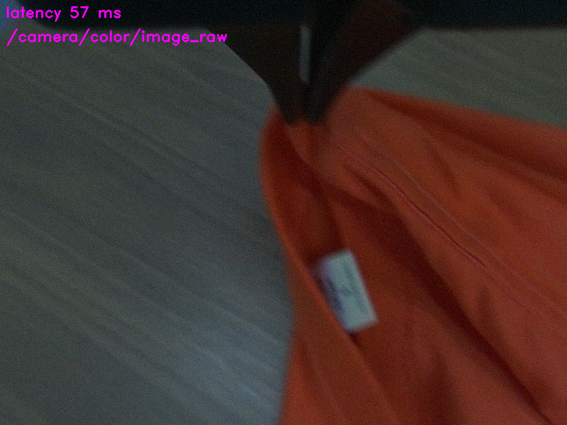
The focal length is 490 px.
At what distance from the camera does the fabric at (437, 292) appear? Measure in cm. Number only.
18.3

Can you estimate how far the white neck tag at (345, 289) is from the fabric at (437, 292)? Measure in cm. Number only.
3.6

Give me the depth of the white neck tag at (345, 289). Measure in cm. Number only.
17.5

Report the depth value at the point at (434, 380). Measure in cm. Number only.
17.6

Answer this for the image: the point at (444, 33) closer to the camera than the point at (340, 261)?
No

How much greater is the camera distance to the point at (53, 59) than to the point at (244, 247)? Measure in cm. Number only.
3.5

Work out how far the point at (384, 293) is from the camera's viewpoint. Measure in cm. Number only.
18.3

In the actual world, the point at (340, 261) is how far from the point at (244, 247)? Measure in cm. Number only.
4.5

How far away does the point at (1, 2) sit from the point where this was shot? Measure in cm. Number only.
24.5

